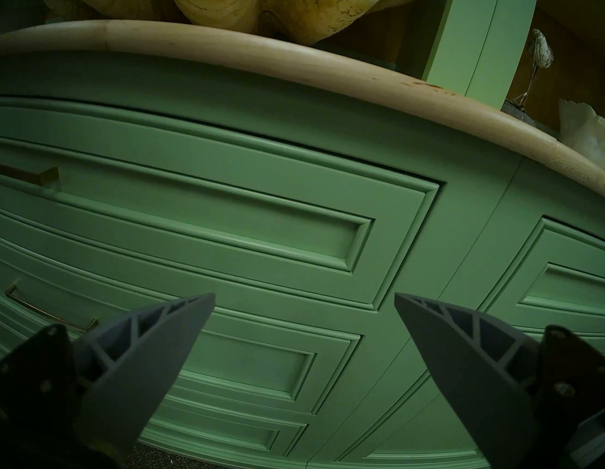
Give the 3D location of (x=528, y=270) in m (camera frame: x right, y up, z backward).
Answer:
(0.231, -0.038, -0.239)

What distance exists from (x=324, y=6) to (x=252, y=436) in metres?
0.701

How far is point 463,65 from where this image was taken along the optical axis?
0.292m

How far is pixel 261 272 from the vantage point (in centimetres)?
25.4

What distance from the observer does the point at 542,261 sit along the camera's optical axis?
0.763 feet

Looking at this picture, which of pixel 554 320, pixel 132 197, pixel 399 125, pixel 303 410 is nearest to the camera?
pixel 399 125

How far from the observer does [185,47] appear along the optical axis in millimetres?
132

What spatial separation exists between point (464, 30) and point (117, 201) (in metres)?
0.429

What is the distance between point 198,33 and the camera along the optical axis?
0.427ft

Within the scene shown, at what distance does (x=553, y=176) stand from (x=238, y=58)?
0.842 ft

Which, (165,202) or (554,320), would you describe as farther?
(554,320)

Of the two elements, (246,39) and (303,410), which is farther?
(303,410)

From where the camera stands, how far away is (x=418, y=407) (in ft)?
1.257

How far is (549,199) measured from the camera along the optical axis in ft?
0.651

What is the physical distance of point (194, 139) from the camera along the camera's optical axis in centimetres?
18.9

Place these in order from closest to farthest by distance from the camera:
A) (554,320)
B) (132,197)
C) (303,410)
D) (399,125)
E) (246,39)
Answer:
(246,39) < (399,125) < (132,197) < (554,320) < (303,410)

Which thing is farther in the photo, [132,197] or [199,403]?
[199,403]

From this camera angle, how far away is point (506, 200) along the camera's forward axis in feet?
0.662

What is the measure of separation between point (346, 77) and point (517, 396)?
0.511 feet

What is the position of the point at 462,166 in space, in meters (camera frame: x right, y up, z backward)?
(0.122, 0.051, -0.189)

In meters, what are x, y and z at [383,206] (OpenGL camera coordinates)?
(0.066, 0.023, -0.212)

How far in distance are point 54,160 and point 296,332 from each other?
29.5 cm

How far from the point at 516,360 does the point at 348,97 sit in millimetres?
166
